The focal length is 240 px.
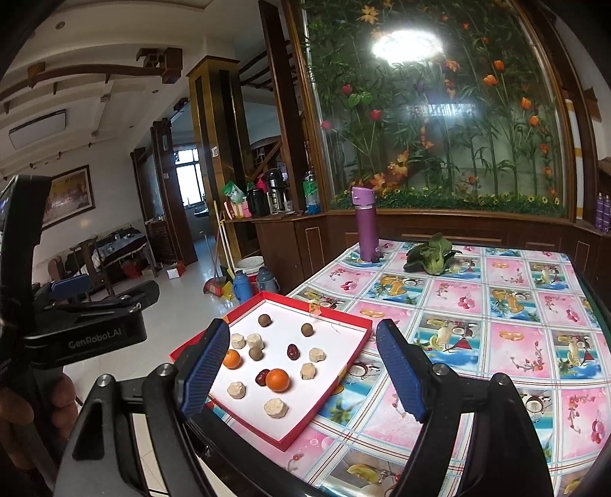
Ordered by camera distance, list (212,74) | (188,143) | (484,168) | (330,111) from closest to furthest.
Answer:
(484,168) → (330,111) → (212,74) → (188,143)

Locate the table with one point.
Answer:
(497,344)

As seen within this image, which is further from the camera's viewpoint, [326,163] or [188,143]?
[188,143]

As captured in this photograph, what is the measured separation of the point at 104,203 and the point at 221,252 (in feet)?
11.10

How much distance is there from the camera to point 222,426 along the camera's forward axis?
0.23m

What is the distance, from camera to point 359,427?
0.22 metres

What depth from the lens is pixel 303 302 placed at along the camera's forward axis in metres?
0.45

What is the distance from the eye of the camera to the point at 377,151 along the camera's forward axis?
4.344ft

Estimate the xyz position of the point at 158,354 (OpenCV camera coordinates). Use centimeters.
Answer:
(-108.9, 72.9, 142.3)

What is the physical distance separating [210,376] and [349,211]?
1516mm

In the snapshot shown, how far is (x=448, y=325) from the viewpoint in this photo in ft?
1.13

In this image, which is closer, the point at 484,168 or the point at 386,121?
the point at 484,168

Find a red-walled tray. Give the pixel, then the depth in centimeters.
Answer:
[336,379], 27.1 centimeters

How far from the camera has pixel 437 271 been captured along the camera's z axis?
50.4cm

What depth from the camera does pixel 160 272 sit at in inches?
132.39

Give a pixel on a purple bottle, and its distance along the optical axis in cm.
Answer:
[365,226], 64.2 cm

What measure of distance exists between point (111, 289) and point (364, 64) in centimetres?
378.7

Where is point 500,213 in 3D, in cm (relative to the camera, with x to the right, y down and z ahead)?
(111.0, -25.1, 95.8)

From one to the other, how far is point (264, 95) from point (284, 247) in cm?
365.0

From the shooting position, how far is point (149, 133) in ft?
9.83
